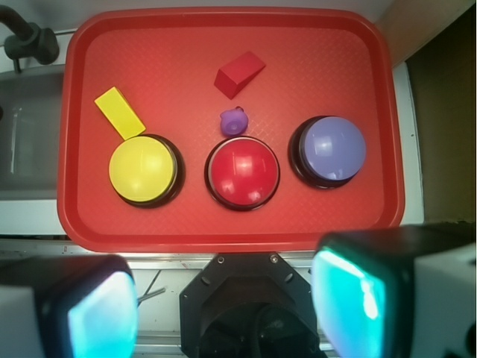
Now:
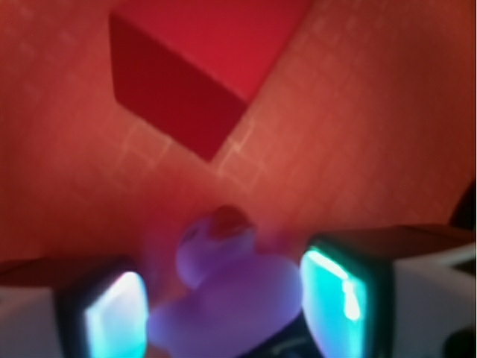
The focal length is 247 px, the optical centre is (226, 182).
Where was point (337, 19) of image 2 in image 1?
[269, 73]
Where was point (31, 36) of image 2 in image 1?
[198, 68]
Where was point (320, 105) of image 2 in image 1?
[259, 92]
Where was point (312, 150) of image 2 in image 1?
[256, 102]
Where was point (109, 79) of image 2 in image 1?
[213, 80]
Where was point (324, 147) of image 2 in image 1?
[259, 102]
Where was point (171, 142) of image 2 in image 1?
[223, 95]
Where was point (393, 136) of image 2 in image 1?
[280, 103]
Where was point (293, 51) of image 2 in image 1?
[255, 79]
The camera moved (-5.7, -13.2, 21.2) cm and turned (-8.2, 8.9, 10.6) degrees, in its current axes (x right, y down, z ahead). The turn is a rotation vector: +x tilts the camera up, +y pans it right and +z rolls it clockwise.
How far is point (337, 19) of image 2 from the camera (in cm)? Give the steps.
Same point in image 1: (269, 73)
Lens distortion: too large to triangulate
Estimated depth ~ 7.3 cm
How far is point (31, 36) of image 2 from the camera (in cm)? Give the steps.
Same point in image 1: (198, 68)
Lens distortion: too large to triangulate
Estimated depth ~ 6.0 cm
